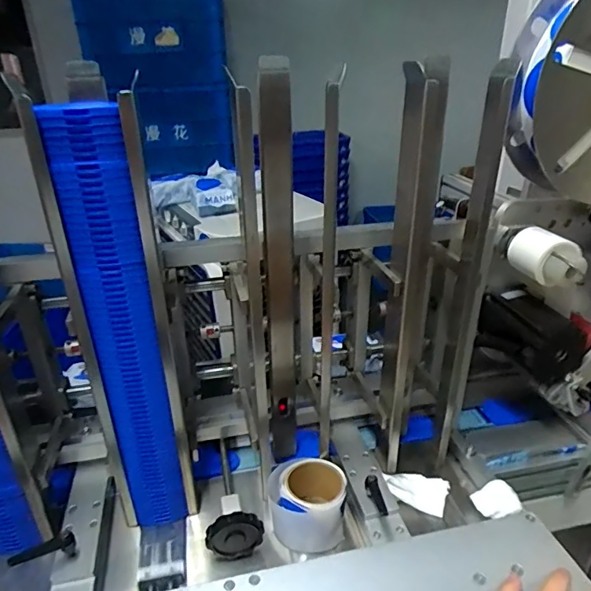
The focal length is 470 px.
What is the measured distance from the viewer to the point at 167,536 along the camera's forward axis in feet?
2.12

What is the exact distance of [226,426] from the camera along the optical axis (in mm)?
738

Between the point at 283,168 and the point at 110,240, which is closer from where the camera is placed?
the point at 110,240

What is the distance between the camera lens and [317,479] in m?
0.68

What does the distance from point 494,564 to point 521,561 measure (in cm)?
3.4

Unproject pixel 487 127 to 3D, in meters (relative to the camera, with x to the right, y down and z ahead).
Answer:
(0.229, -0.200, 0.567)

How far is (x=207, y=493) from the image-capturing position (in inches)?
28.00

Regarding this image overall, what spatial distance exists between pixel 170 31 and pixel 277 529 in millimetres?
2251

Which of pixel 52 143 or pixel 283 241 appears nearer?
pixel 52 143

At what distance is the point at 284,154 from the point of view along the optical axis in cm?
57.6

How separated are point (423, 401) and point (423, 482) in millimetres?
145

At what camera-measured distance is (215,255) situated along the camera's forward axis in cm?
66.3

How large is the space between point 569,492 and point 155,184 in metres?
1.24

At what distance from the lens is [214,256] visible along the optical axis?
665 mm

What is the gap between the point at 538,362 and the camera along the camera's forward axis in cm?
72.8

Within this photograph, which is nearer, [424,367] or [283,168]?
[283,168]

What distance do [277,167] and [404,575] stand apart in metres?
0.51

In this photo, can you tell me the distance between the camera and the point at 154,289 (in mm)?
527

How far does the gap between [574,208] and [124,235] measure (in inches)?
28.56

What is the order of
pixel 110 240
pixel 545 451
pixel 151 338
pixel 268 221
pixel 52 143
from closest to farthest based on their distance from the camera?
pixel 52 143 < pixel 110 240 < pixel 151 338 < pixel 268 221 < pixel 545 451

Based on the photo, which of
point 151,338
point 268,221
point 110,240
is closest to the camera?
point 110,240

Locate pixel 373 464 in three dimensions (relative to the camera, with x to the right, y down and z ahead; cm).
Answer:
(11.9, 25.7, 71.0)

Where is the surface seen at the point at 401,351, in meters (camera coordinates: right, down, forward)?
(0.150, 0.079, 0.661)
